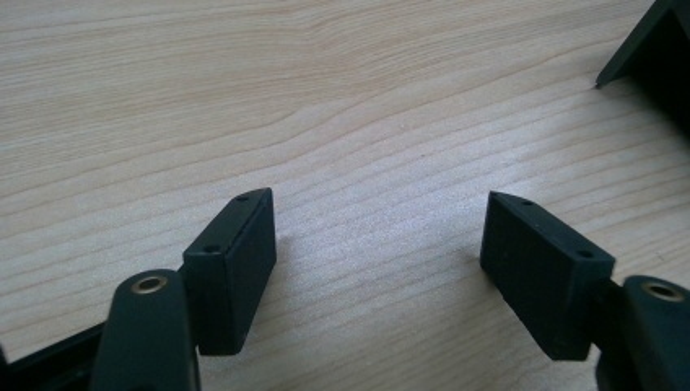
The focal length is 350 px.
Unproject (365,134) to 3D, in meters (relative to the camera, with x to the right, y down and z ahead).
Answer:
(0.007, -0.023, 0.132)

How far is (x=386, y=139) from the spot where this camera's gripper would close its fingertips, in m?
0.034

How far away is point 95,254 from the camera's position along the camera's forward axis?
10.7 cm

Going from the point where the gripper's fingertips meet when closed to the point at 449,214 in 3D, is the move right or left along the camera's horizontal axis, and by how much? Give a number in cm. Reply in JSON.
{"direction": "right", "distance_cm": 2.5}

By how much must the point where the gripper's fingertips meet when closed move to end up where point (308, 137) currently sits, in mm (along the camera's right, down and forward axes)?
(-23, -29, 17)

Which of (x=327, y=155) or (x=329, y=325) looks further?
(x=327, y=155)

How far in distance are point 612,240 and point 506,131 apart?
1.97 inches

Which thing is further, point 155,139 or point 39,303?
point 155,139

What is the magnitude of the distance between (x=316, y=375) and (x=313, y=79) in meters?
0.109

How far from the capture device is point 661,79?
0.147 meters

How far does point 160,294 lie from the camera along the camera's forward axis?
2.34 inches

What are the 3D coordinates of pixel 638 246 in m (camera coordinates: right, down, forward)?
(0.092, 0.016, 0.109)

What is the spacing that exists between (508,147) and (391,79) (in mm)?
54

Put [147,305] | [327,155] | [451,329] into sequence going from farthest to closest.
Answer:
[327,155]
[451,329]
[147,305]

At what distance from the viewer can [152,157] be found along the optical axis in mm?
125

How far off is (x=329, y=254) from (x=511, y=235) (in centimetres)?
5.2

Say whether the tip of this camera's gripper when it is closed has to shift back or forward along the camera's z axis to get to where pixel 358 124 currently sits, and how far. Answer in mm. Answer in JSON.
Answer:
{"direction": "forward", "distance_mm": 20}

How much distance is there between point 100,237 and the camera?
0.359 ft

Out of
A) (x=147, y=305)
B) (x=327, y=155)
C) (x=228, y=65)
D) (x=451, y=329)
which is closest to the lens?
(x=147, y=305)

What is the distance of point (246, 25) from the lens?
0.162 metres

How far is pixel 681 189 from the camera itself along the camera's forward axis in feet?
0.392

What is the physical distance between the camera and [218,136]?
0.427ft

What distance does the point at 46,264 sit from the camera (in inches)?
4.12

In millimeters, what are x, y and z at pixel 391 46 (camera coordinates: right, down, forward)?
(20, -66, 156)

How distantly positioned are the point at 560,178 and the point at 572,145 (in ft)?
0.054

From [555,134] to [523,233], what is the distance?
0.077 meters

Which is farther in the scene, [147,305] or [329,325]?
[329,325]
